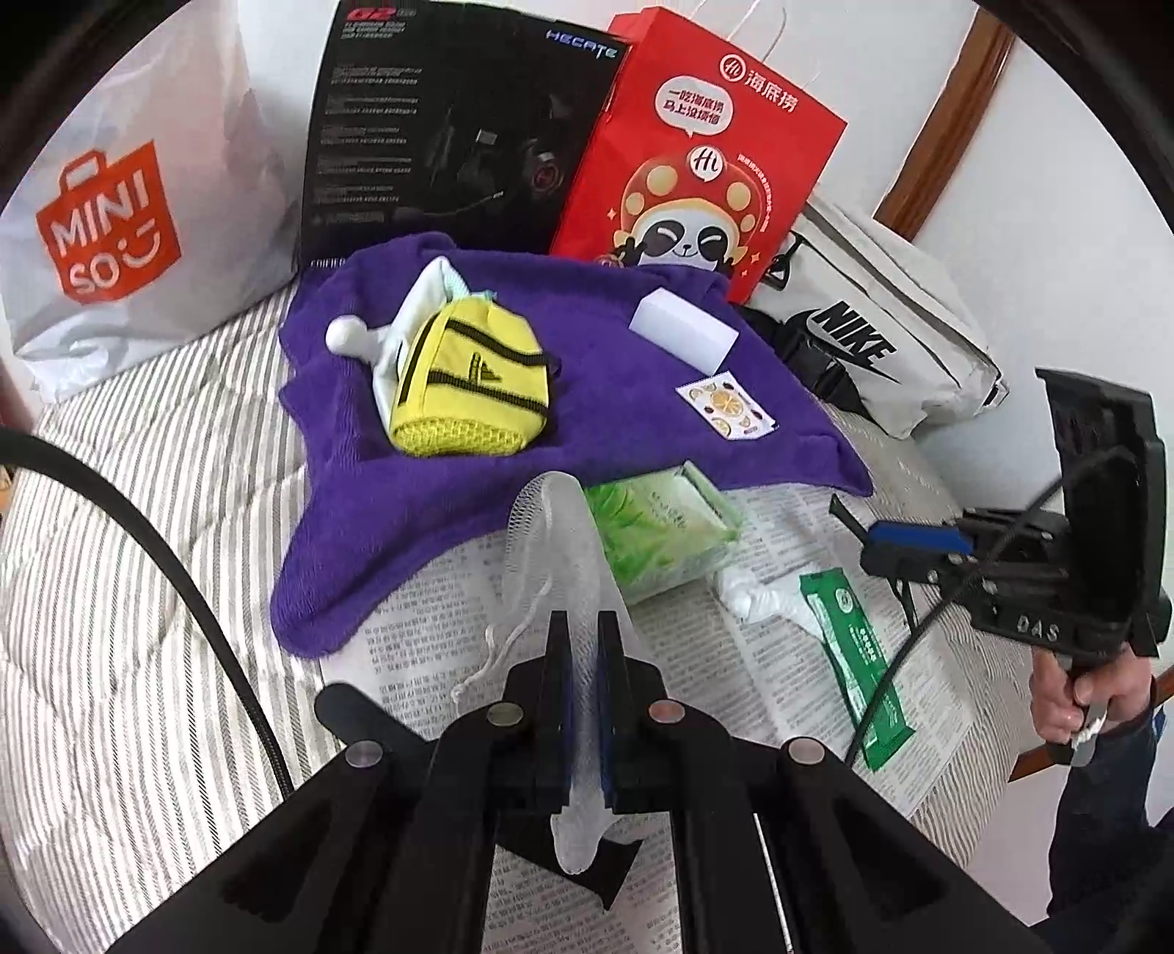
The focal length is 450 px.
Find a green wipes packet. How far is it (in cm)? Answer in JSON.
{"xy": [666, 528], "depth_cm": 19.7}
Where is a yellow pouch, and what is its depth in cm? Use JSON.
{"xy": [475, 385], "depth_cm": 19.0}
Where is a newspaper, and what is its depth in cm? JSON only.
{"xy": [764, 677], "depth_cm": 20.1}
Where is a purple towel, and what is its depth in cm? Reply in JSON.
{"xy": [385, 511], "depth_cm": 15.6}
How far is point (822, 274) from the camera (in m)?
0.378
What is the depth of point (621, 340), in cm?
33.1
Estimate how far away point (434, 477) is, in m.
0.166
